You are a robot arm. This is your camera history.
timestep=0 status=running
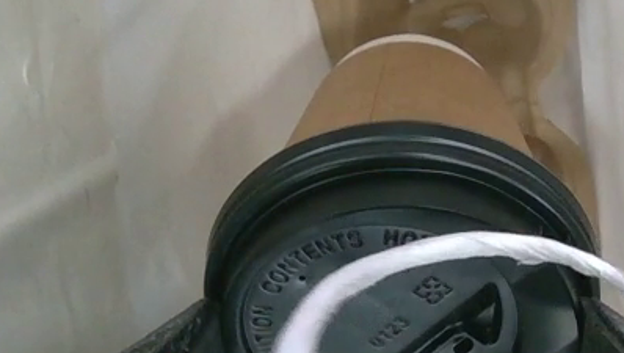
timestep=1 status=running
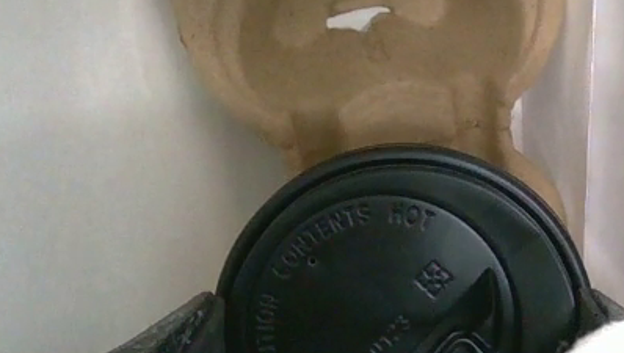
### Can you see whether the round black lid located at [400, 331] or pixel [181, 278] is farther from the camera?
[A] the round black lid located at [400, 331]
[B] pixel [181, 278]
[B]

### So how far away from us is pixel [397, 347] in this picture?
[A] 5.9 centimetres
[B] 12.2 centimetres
[B]

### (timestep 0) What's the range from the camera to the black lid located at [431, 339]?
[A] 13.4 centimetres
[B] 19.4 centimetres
[A]

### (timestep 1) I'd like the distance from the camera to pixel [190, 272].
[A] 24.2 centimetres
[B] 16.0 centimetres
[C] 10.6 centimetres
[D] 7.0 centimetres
[A]

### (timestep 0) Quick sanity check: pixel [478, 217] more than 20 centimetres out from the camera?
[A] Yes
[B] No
[B]

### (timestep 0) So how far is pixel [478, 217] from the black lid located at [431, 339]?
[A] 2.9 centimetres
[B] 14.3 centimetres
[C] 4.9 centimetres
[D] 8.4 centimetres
[A]

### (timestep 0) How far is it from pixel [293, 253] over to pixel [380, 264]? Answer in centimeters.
1.6 centimetres

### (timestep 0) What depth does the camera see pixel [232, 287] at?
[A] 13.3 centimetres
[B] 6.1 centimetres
[A]

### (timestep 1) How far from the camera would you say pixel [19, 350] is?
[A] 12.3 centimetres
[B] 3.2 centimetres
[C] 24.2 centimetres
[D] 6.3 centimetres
[C]

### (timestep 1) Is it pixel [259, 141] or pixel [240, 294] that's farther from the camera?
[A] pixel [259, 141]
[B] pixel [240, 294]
[A]

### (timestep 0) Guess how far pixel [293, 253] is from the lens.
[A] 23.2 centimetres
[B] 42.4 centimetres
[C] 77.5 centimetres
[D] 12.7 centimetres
[D]

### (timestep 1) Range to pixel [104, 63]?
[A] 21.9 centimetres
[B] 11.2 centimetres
[A]

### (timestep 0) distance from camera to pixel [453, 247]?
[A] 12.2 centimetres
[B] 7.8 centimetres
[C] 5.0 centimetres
[A]

